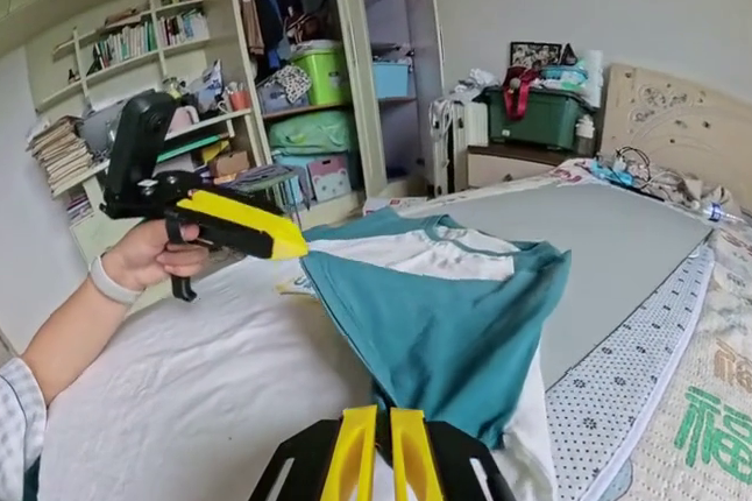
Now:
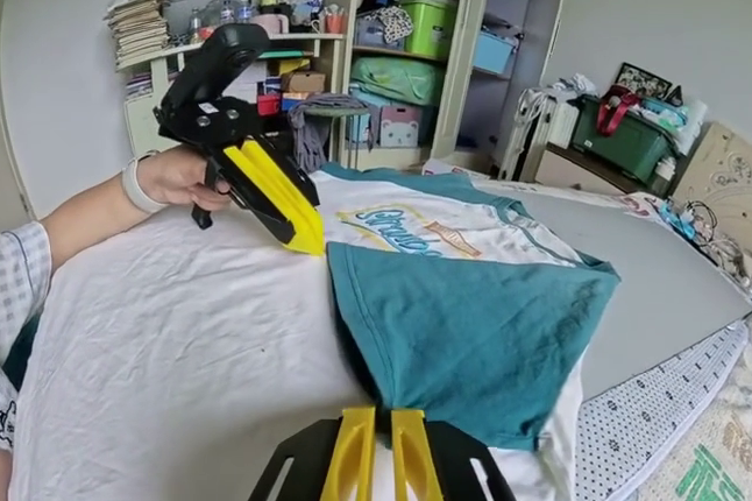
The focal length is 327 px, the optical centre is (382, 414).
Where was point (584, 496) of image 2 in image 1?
[568, 486]
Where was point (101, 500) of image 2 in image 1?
out of view
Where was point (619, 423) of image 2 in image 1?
[591, 398]
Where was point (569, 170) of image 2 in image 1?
[497, 164]
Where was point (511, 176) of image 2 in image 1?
[446, 189]
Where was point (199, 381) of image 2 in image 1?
[180, 480]
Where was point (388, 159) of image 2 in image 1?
[327, 212]
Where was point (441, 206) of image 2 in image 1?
[374, 247]
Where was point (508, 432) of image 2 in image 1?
hidden
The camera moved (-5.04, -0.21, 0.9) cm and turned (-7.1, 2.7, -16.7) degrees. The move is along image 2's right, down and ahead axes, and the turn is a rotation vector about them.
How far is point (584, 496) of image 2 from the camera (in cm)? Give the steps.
Same point in image 1: (568, 486)
Lens distortion: too large to triangulate
Estimated depth: about 24.4 cm
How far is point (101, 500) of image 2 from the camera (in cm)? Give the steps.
Same point in image 1: out of view, so can't triangulate
Estimated depth: about 18.6 cm
